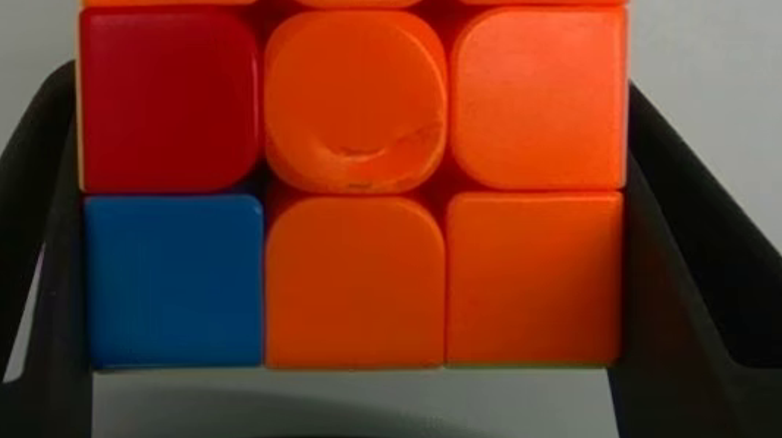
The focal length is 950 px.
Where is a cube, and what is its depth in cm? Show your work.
Pixel: (352, 94)
Endpoints: (263, 102), (448, 102)
Size in pixels = 448 - 263 = 185 px
True size ≈ 2.0 cm
Depth = focal length · true size / size in pixels = 950 · 2.0 / 185 = 10.3 cm
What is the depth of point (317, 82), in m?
0.102
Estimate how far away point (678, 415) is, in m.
0.089
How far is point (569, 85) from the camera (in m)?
0.103
